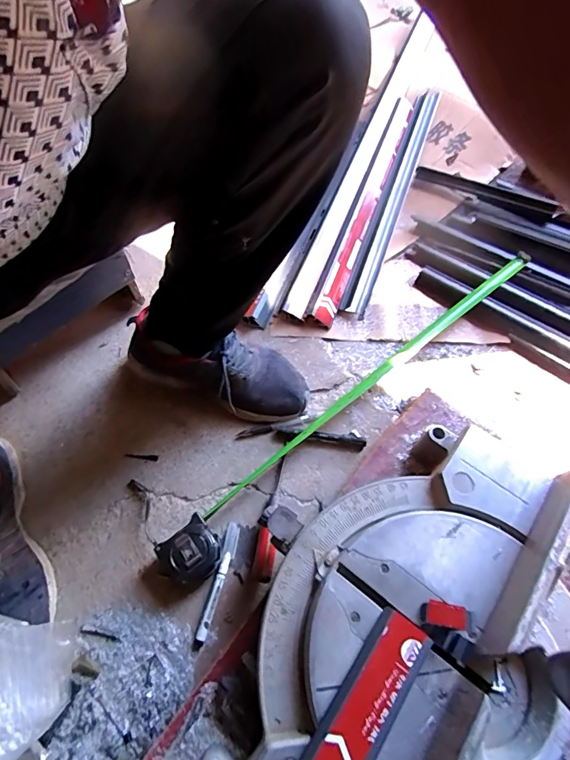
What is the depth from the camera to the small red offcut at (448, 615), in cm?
42.8
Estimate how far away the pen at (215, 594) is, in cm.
54.7
